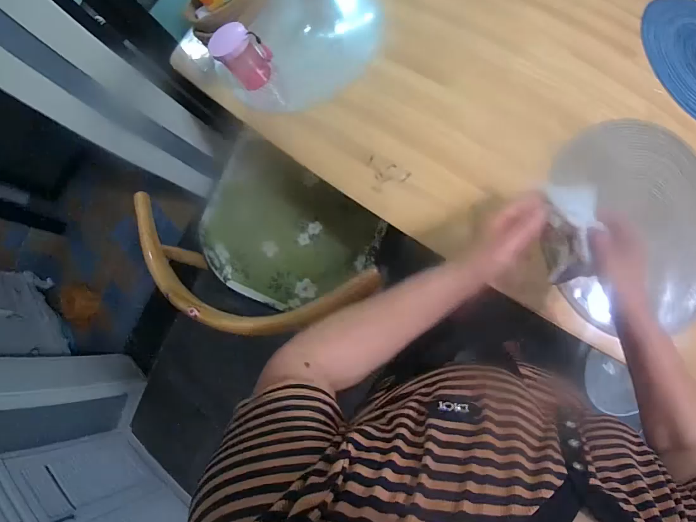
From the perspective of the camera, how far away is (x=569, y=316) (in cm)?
48.5

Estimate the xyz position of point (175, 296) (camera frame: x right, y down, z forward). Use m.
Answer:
(-0.311, 0.069, 0.653)

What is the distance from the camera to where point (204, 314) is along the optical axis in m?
0.630

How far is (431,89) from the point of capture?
1.859 ft

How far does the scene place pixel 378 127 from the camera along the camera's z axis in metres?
0.594

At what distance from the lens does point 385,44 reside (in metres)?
0.600

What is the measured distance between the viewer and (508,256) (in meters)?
0.358

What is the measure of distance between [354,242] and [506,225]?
552 millimetres

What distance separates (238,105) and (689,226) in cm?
81.2

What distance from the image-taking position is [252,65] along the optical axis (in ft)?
2.172

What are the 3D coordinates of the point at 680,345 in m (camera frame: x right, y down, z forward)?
(0.491, 0.149, 0.425)

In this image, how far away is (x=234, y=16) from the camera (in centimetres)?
68.1

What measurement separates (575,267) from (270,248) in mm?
719

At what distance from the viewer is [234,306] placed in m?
1.258

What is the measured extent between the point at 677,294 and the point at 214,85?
91.0 cm

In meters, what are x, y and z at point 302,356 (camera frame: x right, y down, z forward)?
(-0.044, 0.088, 0.354)
